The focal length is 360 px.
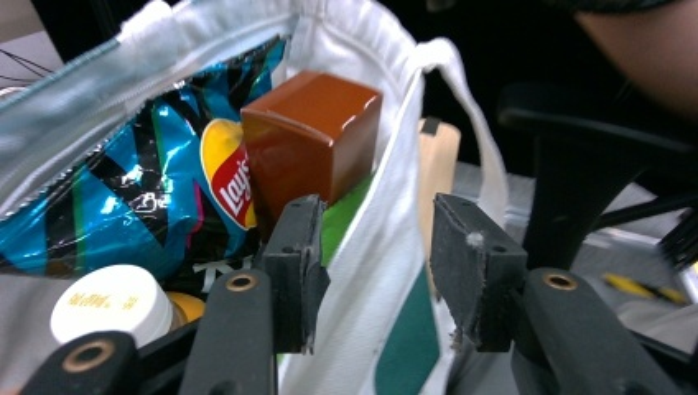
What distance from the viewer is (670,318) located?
27.5 cm

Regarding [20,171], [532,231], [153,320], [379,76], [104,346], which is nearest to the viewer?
[104,346]

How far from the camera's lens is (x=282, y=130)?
0.16m

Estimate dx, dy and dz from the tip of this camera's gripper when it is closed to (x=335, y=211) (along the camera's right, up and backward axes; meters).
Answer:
(-0.017, 0.001, -0.064)

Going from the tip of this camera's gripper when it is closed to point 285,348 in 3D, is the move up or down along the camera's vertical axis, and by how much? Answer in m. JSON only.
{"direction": "down", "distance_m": 0.026}

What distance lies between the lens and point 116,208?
0.13m

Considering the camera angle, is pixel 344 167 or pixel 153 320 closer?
pixel 153 320

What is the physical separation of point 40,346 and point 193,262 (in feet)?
0.32

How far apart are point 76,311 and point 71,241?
0.097 feet

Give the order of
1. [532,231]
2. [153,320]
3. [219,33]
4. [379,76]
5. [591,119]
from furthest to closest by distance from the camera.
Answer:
[532,231]
[591,119]
[379,76]
[219,33]
[153,320]

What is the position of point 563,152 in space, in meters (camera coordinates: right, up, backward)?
(0.232, 0.049, -0.384)

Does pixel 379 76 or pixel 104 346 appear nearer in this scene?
pixel 104 346

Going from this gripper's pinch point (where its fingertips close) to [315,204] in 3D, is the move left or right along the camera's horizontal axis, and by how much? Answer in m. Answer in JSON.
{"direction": "left", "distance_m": 0.019}

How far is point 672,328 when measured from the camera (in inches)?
10.17

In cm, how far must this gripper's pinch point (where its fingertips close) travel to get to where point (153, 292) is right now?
7.7

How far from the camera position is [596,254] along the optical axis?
1648mm

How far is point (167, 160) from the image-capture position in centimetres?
14.9

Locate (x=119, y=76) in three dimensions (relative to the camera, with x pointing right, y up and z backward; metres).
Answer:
(-0.097, 0.051, -0.149)

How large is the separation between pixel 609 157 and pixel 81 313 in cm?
44.0

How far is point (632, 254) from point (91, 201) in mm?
2115

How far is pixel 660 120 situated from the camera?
32.9 centimetres

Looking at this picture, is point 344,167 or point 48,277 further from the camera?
point 344,167

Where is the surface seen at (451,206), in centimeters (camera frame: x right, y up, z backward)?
(2.7, -0.2, -9.5)

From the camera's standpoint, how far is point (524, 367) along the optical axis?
69mm

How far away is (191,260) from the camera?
0.17 metres

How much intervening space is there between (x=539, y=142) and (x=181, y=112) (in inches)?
14.49

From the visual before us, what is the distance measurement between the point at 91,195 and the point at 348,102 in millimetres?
113
